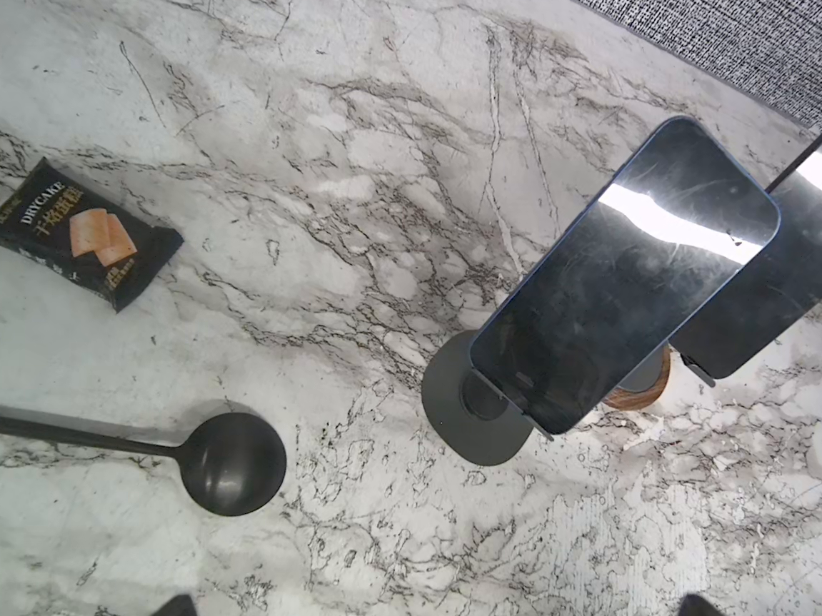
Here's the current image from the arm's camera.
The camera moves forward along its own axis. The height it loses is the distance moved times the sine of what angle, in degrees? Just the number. 62
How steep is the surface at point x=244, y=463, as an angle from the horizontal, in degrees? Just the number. 16
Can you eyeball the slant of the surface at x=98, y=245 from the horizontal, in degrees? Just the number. 5
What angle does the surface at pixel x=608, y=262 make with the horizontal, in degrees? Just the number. 45
